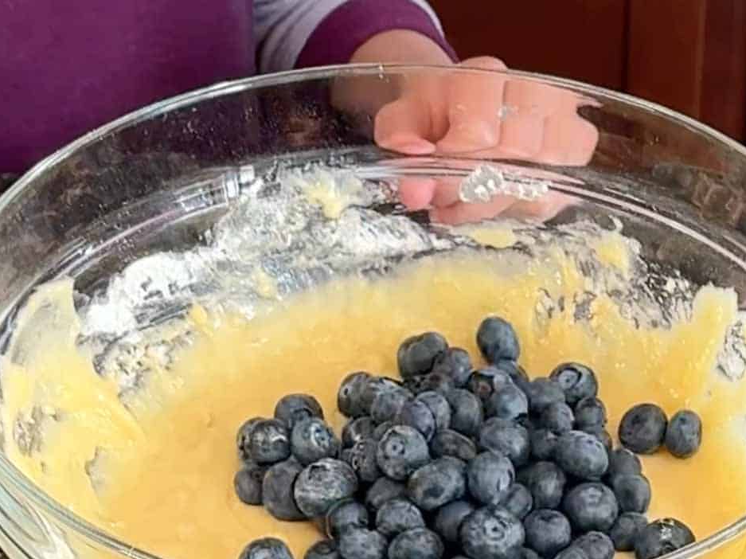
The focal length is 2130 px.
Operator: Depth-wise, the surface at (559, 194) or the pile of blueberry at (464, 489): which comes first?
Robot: the pile of blueberry at (464, 489)
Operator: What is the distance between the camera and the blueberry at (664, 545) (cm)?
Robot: 61.0 cm
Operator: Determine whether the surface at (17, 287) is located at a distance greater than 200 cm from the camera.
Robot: nope
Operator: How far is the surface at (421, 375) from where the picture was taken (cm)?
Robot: 69.5 cm
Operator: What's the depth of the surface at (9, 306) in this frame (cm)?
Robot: 67.5 cm
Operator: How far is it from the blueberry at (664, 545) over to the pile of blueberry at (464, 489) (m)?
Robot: 0.062 m
